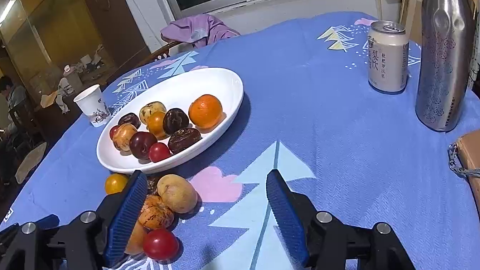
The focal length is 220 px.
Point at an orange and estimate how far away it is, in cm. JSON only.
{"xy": [205, 112], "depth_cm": 28.5}
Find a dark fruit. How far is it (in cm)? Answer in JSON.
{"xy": [141, 141], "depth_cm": 28.2}
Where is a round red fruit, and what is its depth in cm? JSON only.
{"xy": [159, 243], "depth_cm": 16.7}
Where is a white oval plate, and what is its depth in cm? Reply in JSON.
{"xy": [177, 91], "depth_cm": 43.5}
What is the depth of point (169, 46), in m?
1.254
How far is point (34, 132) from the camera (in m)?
1.546
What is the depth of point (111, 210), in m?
0.080
